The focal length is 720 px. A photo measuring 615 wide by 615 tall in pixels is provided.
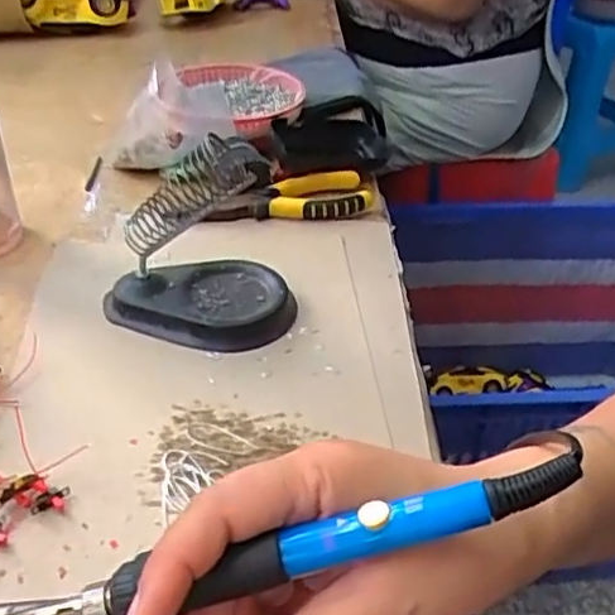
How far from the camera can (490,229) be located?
1271 millimetres

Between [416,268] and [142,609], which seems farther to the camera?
[416,268]

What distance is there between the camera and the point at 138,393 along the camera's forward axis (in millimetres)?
404

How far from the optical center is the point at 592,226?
1301 millimetres

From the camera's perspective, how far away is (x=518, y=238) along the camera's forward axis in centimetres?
128.8

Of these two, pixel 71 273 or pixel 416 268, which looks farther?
pixel 416 268

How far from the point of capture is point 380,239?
21.54 inches

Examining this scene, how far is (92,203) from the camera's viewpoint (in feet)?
1.90

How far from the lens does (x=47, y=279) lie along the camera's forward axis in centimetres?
49.0

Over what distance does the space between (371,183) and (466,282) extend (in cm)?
74.4

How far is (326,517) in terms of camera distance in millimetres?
223

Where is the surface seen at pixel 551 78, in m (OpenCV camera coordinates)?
(0.395, -0.370, 1.164)

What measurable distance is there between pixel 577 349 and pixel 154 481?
1.26m

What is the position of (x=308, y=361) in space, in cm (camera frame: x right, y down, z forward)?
(0.1, 3.2, 42.9)

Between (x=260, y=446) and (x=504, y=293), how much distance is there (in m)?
1.07

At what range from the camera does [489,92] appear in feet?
3.70

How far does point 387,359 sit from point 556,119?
3.019ft

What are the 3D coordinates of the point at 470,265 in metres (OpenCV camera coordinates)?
(0.293, -0.075, 1.298)

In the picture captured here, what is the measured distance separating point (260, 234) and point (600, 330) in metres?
1.10

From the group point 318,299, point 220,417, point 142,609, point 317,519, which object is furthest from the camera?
point 318,299

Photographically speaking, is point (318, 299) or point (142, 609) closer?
point (142, 609)

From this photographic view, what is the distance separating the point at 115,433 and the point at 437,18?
0.85m

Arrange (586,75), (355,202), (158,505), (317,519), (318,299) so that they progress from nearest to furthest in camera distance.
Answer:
(317,519)
(158,505)
(318,299)
(355,202)
(586,75)
